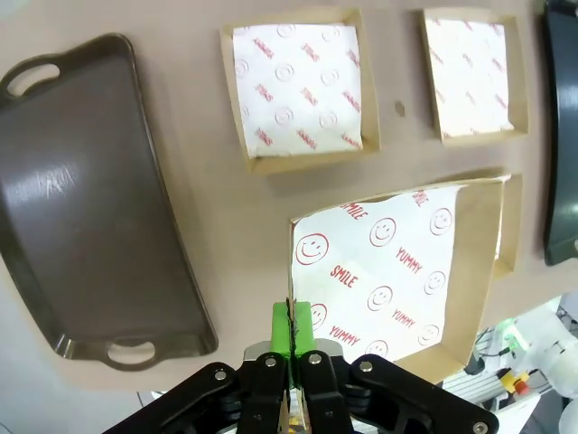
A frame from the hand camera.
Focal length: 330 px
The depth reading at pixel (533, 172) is 35.1 cm.
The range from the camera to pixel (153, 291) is 37.6 cm.
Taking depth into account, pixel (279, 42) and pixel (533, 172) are 36.1 cm apart.
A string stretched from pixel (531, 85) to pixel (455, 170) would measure 16.4 cm.
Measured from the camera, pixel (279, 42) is 28.3 cm away.
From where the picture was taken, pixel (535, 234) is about 38.9 cm away.
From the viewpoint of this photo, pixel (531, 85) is 30.7 cm away.
